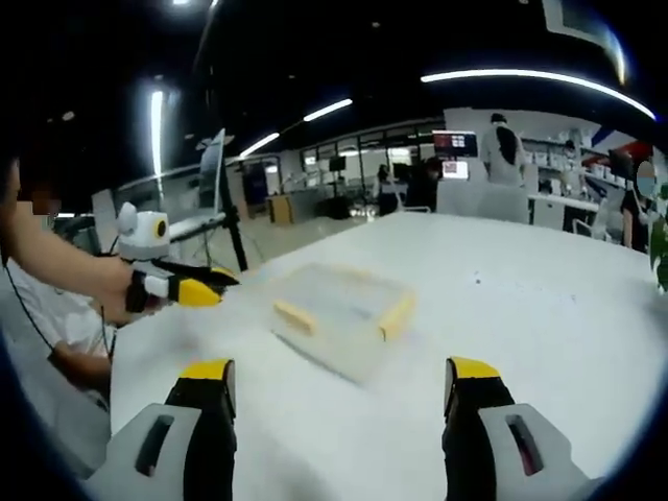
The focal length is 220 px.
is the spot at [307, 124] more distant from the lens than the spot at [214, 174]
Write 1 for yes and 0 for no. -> 1
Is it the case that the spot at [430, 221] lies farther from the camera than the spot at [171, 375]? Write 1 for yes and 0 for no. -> 1
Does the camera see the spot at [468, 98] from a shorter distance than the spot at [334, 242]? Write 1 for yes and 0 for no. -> 0
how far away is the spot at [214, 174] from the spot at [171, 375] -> approx 52.0 cm
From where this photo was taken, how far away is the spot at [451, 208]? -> I'd say 92.6 cm.
